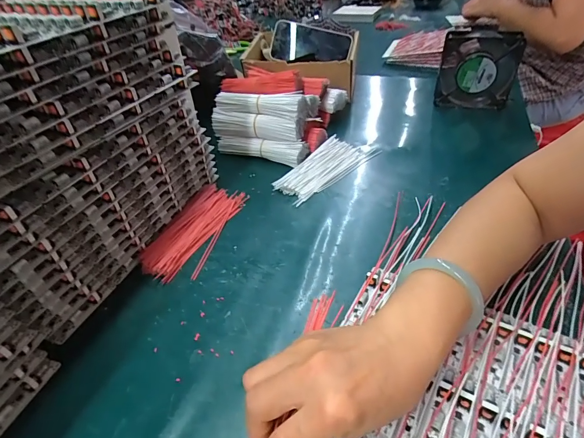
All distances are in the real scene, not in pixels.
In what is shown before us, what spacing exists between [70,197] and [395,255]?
324 mm

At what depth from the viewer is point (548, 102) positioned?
0.980 m

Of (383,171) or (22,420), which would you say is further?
(383,171)

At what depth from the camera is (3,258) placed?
0.273 metres

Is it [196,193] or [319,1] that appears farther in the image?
[319,1]

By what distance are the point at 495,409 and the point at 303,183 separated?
33.2 centimetres

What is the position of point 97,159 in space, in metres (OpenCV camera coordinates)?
(-0.187, -0.057, 0.335)

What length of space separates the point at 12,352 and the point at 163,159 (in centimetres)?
23.5

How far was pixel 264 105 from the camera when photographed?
528mm

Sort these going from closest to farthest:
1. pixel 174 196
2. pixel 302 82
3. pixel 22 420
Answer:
1. pixel 22 420
2. pixel 174 196
3. pixel 302 82

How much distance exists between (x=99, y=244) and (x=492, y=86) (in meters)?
0.649

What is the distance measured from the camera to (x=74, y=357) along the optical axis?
0.316 meters

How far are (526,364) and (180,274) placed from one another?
0.335 meters

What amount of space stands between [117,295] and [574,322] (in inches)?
17.30

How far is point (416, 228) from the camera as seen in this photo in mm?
400

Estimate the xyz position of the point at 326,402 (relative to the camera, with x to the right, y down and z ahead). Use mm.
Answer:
(19, 101, 192)

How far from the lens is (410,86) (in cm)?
73.2

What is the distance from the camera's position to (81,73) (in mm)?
306

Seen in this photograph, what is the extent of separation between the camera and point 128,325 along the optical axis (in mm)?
338

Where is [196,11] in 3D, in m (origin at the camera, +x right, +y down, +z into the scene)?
(-0.316, -0.684, 1.146)

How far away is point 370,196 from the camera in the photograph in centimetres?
46.9

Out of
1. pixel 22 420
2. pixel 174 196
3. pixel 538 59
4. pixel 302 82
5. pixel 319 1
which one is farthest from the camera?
pixel 319 1

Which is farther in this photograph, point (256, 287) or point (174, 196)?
point (174, 196)
